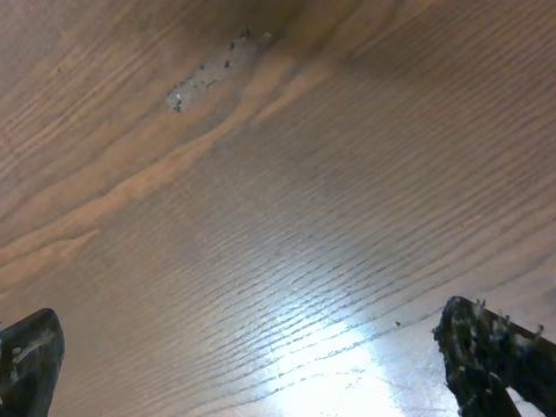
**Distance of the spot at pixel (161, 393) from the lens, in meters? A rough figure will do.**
About 0.28 meters

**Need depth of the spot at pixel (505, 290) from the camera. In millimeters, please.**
About 245 millimeters

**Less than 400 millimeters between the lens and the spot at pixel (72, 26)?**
Yes

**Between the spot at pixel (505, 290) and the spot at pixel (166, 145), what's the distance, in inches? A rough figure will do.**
About 9 inches

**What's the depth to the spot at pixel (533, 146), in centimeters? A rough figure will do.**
About 23 centimeters

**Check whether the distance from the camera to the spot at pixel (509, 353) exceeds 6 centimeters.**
Yes

